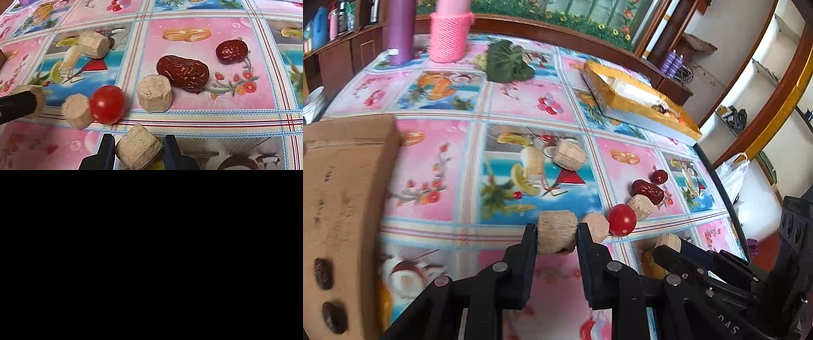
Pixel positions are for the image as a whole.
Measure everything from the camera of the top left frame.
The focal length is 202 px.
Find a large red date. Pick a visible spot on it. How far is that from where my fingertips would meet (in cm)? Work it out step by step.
Where the fingertips would meet: pixel (138, 142), depth ≈ 12.9 cm
Large red date: pixel (183, 73), depth ≈ 15.4 cm
Ahead = object depth - fingertip depth = 15.4 - 12.9 = 2.5 cm
Right of the fingertips ≈ 3.5 cm
Down from the fingertips ≈ -4.8 cm
Straight-line distance = √(ahead² + right² + down²) = √(2.5² + 3.5² + (-4.8)²) = 6.4 cm
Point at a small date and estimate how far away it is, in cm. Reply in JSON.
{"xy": [232, 51], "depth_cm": 16.4}
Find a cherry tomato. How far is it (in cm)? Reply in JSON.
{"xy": [108, 104], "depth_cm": 14.8}
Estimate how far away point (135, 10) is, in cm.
26.7
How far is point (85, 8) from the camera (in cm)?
32.0
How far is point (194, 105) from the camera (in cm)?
15.7
